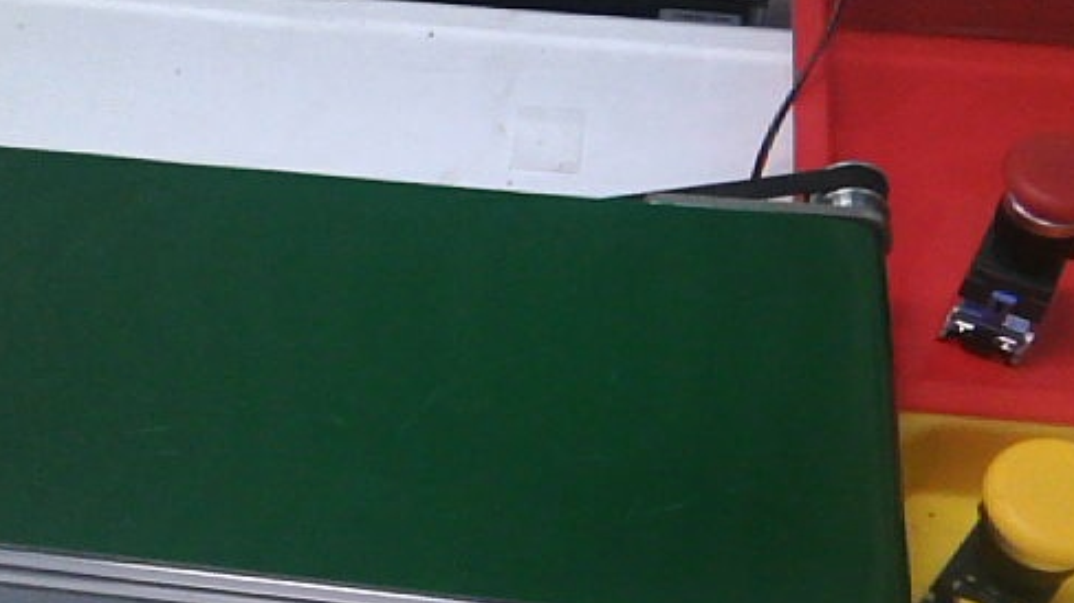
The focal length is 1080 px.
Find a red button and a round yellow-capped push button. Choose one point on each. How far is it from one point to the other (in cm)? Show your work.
Red button: pixel (1066, 181), depth ≈ 34.6 cm
Round yellow-capped push button: pixel (1061, 507), depth ≈ 28.4 cm
Offset in the image plane ≈ 10.6 cm
Depth offset = 34.6 - 28.4 = 6.2 cm
Total distance = √(offset in the image plane² + depth offset²) = √(10.6² + 6.2²) = 12.3 cm
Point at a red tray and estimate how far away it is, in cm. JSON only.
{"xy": [914, 97], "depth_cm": 48.4}
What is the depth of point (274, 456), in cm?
30.6
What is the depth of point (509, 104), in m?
0.491
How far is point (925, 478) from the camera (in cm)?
37.1
